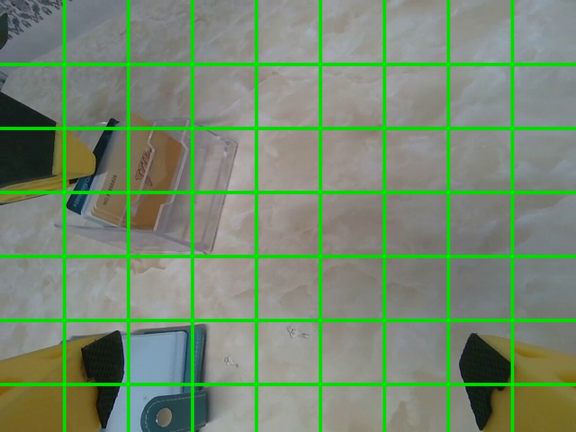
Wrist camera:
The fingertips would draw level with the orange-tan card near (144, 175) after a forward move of 21.8 centimeters.
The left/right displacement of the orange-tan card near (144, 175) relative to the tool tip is 12.2 centimeters to the left.
